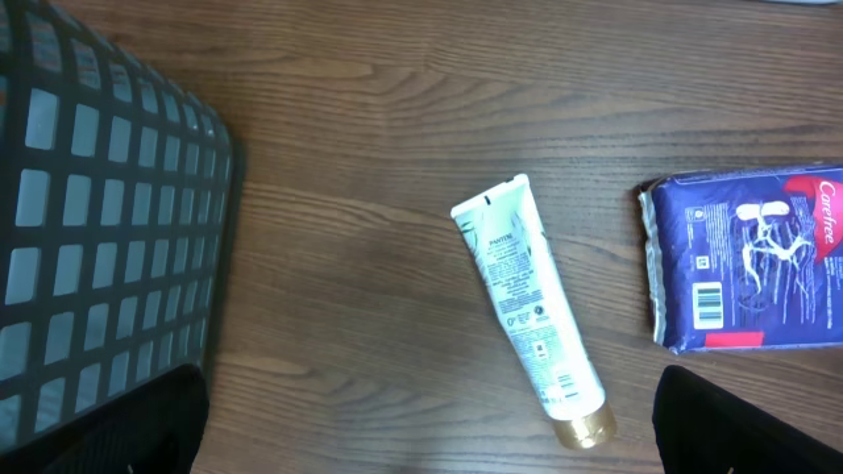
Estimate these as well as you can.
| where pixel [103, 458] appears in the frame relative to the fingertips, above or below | Below. |
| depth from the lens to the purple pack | 29.1cm. |
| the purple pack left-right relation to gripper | Right. |
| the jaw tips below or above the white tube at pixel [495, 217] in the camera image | Below. |
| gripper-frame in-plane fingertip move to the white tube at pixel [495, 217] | Right: 5.9cm and down: 6.7cm. |
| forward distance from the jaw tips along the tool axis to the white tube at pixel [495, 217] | 25.1cm. |
